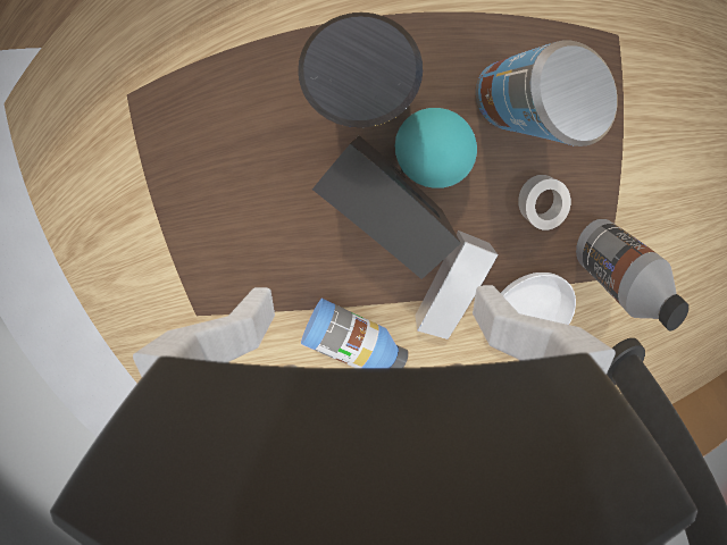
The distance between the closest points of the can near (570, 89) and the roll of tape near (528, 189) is 2.0 inches.
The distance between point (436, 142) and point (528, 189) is 4.8 inches.
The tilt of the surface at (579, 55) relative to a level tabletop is 0 degrees.
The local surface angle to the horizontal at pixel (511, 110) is 90 degrees.
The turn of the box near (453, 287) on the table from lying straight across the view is 71 degrees.
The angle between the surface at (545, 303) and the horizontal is 0 degrees.
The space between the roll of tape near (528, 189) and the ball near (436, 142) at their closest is 2.8 inches.
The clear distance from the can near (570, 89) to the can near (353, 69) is 2.4 inches.
